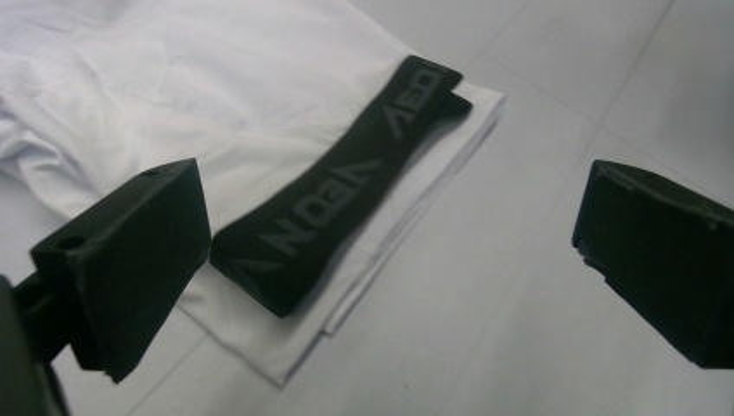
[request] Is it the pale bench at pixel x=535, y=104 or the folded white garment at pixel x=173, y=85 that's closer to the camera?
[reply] the folded white garment
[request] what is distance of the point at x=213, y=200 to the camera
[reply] 16.2 centimeters
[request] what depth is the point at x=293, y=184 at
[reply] 16.7 centimeters
